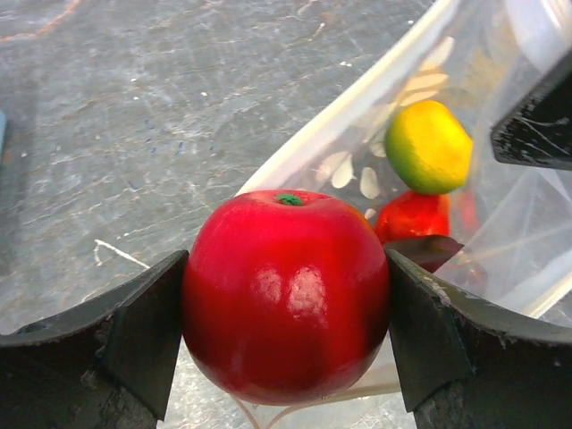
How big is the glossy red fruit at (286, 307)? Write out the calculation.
True span ≈ 7.2 cm
Edge pixels: (286, 190), (286, 404)
Span in pixels = 404 - 190 = 214 px
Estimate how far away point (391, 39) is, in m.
0.418
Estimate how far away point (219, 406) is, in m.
0.290
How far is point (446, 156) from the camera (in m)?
0.254
